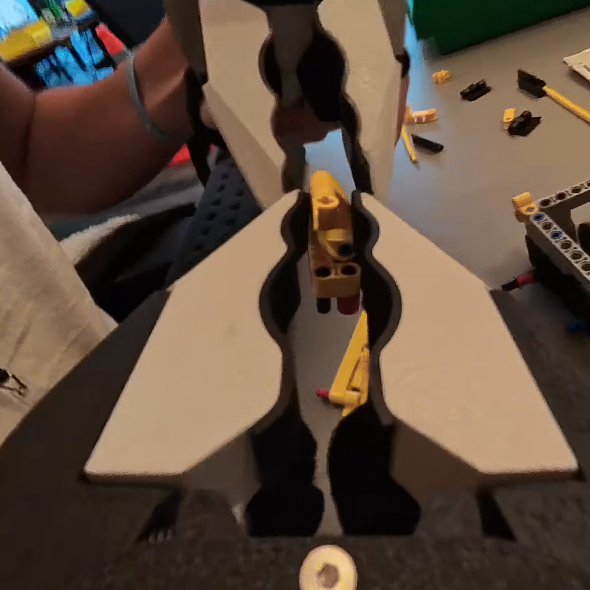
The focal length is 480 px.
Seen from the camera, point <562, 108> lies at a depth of 34.4 centimetres.
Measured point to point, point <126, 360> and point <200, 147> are 112.3 centimetres apart.
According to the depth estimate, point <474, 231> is 29.2 centimetres from the camera.
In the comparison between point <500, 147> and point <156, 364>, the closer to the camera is point <156, 364>.
